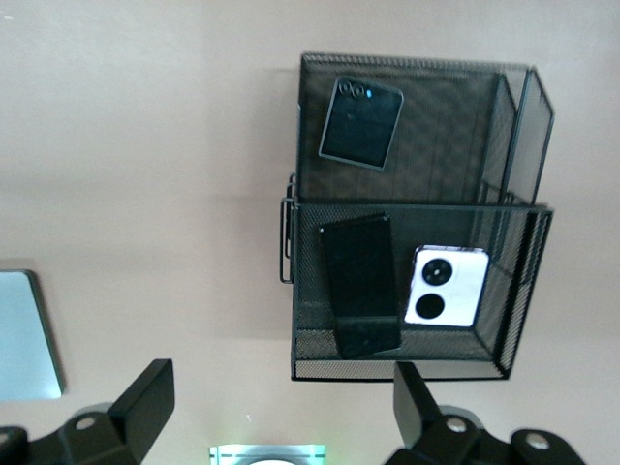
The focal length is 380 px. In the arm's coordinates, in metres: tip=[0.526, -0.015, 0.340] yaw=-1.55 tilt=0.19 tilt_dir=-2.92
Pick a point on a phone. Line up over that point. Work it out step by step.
Phone: at (449, 278)
Going straight down, the gripper lands at: (290, 232)
Gap right in the image ≈ 0.160 m
Gap up in the image ≈ -0.053 m
Image right, in the arm's axes = (cos(yaw), sin(yaw)) = (cos(-1.55), sin(-1.55)) = (0.021, -1.000)
Image up, in the arm's axes = (-sin(yaw), cos(yaw)) = (1.000, 0.021)
Move = gap right × image right + gap up × image up = 0.160 × (0.021, -1.000) + (-0.053) × (1.000, 0.021) = (-0.050, -0.161) m
New position = tip + move = (0.526, -0.015) + (-0.050, -0.161) = (0.476, -0.176) m
Distance to move = √((-0.050)² + (-0.161)²) = 0.169 m
Lined up before the move (within 0.02 m)? 0.169 ≥ 0.02, so no
